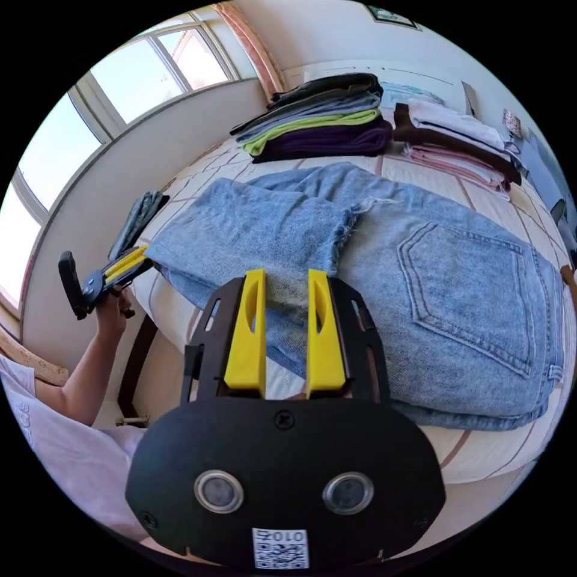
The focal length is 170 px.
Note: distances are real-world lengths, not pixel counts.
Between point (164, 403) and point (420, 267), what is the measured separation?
152.5 centimetres

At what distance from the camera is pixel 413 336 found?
0.394 ft

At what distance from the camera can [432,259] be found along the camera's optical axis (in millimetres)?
142

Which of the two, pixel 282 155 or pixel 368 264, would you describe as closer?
pixel 368 264

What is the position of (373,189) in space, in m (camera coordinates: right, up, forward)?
(0.126, 0.157, 0.208)

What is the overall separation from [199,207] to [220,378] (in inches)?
13.49

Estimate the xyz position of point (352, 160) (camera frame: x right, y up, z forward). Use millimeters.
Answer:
(147, 315, 309)

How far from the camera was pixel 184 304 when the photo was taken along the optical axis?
0.847 feet

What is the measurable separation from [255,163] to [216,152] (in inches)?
25.02

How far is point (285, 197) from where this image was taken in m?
0.226

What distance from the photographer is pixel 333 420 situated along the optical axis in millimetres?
44

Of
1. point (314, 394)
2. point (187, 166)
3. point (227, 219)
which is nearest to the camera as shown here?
point (314, 394)

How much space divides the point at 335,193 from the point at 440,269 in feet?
0.598

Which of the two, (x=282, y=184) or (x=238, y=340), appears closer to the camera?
(x=238, y=340)

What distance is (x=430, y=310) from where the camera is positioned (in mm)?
123

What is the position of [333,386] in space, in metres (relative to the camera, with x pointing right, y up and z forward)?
(0.017, -0.036, 0.060)

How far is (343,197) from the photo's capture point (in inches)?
8.74

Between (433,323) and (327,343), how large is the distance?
11.9 centimetres

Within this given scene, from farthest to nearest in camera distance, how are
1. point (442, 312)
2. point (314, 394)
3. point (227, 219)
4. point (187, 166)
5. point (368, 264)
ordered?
point (187, 166)
point (227, 219)
point (368, 264)
point (442, 312)
point (314, 394)

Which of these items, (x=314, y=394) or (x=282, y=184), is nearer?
(x=314, y=394)

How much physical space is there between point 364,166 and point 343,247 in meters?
0.265

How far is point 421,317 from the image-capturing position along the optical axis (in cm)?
12.4

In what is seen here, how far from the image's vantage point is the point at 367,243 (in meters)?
0.179
